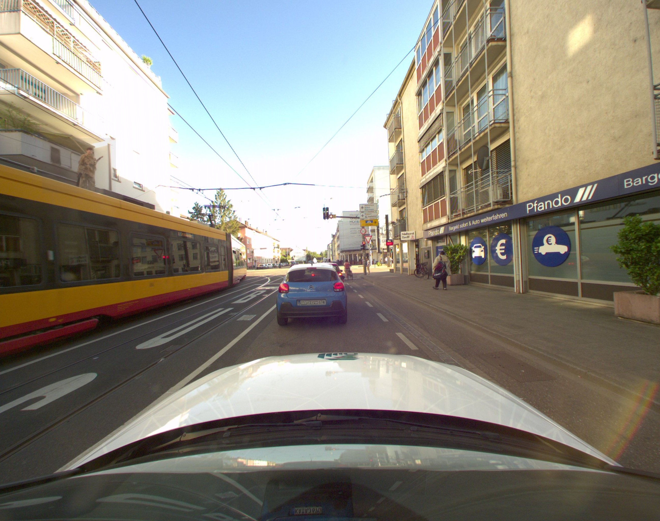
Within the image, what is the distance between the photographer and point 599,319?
4.79 meters

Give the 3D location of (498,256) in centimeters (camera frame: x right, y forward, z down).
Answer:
(626, 945, -10)

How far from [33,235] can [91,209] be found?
267cm

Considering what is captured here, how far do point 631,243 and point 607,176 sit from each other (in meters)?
1.98

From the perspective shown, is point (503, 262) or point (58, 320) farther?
point (503, 262)

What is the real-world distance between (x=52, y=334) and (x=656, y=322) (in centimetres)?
1084

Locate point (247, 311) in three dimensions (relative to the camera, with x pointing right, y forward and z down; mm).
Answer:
(-2767, 7827, 1633)

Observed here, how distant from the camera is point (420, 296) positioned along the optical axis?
8889 mm

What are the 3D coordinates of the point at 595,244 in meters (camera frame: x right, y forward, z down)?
(6.45, 6.09, -0.36)

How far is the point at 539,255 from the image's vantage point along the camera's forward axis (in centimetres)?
761

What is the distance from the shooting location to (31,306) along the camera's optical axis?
14.1ft

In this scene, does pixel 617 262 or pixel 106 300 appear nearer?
pixel 617 262

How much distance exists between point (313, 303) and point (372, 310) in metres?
2.62

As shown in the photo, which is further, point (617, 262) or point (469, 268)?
point (469, 268)

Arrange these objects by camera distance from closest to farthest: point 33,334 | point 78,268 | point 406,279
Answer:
point 33,334, point 78,268, point 406,279

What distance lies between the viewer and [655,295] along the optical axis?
14.0 feet

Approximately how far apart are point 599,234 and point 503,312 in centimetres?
302

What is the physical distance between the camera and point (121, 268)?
6.28 m

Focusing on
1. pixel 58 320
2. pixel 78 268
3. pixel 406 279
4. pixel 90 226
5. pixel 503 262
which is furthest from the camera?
pixel 406 279

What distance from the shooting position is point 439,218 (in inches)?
492

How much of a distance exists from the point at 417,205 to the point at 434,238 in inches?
128

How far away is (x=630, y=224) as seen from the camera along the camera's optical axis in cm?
464

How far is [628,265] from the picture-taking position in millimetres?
4595
